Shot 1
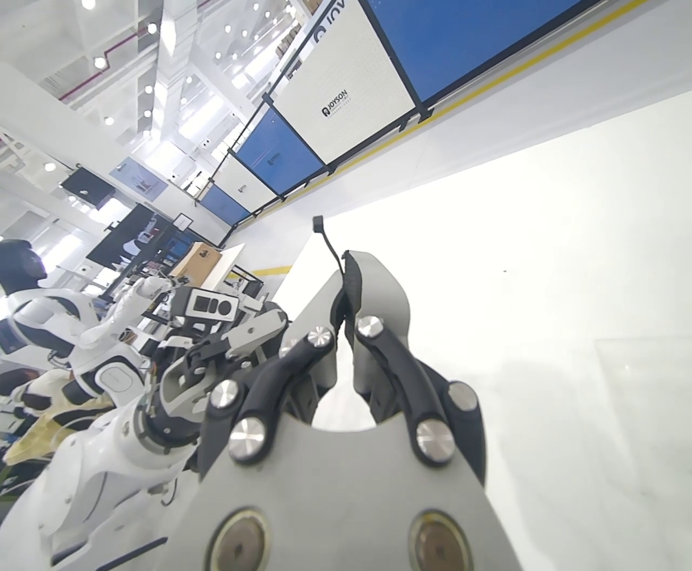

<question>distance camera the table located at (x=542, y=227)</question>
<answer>roughly 28.4 cm</answer>
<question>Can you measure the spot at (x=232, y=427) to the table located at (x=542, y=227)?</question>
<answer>roughly 34.2 cm</answer>
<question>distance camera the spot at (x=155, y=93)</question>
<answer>roughly 428.4 cm</answer>
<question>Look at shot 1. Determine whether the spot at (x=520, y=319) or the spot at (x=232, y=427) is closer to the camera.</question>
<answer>the spot at (x=232, y=427)</answer>
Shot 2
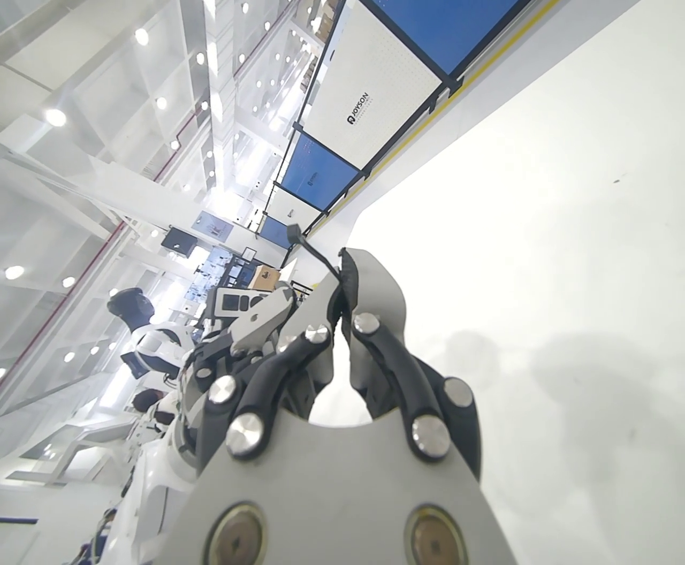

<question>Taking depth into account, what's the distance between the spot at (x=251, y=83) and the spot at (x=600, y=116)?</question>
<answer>roughly 631.6 cm</answer>
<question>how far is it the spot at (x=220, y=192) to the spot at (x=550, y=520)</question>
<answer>roughly 630.5 cm</answer>
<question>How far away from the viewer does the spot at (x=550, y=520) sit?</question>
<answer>roughly 14.0 cm</answer>
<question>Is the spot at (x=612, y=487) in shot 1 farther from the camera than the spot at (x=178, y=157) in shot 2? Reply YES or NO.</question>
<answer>NO</answer>
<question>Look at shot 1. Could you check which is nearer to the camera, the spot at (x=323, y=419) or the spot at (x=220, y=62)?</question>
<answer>the spot at (x=323, y=419)</answer>
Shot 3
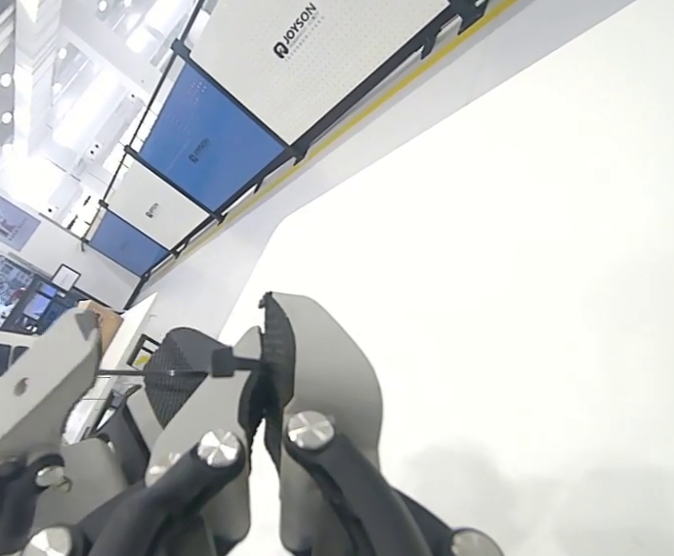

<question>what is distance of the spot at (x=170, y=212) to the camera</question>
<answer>roughly 384.6 cm</answer>
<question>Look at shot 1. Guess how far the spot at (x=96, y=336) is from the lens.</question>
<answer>roughly 98.1 cm</answer>
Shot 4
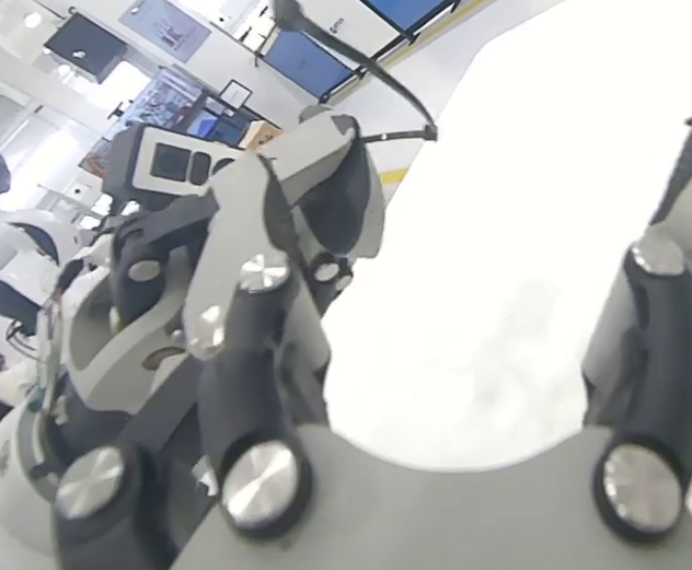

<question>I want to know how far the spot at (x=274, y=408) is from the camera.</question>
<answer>roughly 8.1 cm</answer>
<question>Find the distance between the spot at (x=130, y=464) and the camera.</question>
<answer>roughly 9.2 cm</answer>
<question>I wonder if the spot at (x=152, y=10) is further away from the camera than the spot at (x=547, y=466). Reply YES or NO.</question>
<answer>YES</answer>
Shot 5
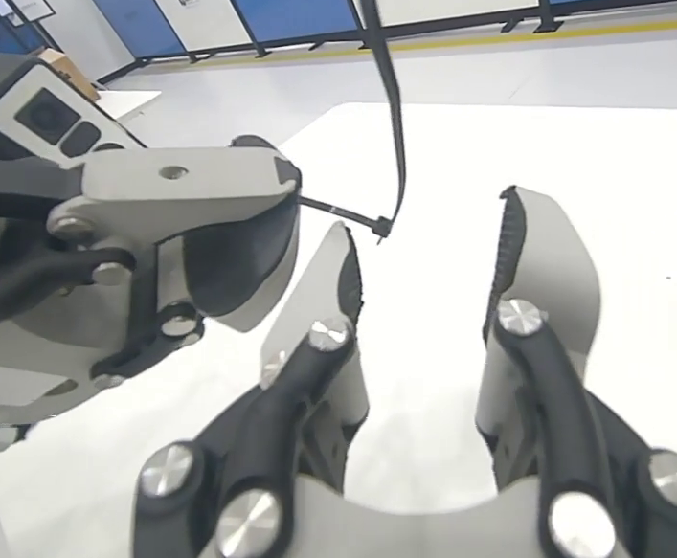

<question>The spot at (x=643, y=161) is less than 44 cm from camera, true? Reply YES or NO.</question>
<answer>YES</answer>
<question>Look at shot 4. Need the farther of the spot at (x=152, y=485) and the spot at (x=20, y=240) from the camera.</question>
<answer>the spot at (x=20, y=240)</answer>
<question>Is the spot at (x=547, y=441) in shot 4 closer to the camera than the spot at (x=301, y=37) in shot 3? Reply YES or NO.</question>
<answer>YES</answer>
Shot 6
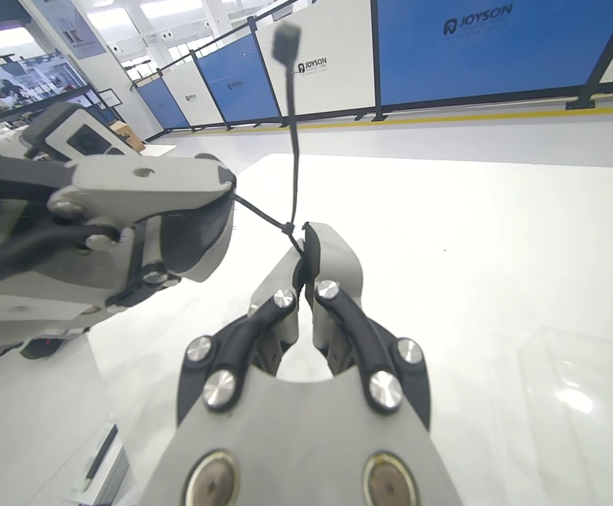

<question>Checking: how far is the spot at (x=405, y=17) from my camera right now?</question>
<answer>roughly 147.8 cm</answer>
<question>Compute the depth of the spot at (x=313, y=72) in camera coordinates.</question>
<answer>roughly 205.9 cm</answer>
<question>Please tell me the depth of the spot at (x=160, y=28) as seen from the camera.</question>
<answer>roughly 361.0 cm</answer>
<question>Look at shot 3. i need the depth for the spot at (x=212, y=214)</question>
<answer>roughly 371.8 cm</answer>
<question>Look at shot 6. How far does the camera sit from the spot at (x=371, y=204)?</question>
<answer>roughly 36.9 cm</answer>
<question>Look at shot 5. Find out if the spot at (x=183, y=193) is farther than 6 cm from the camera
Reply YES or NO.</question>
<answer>YES</answer>
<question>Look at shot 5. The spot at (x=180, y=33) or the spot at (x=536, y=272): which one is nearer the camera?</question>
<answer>the spot at (x=536, y=272)</answer>
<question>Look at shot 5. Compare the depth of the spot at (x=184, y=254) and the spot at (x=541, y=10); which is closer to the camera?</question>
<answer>the spot at (x=184, y=254)</answer>
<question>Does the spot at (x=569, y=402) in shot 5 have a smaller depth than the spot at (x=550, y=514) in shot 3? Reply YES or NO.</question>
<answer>YES</answer>
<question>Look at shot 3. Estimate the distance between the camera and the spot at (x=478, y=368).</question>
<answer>roughly 26.9 cm</answer>
